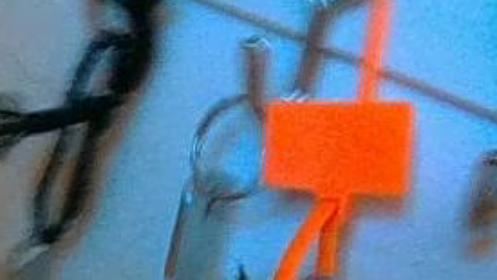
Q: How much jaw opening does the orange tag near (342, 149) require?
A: 15 mm
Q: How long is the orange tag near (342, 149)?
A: 24 mm
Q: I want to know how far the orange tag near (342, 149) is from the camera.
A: 116 mm
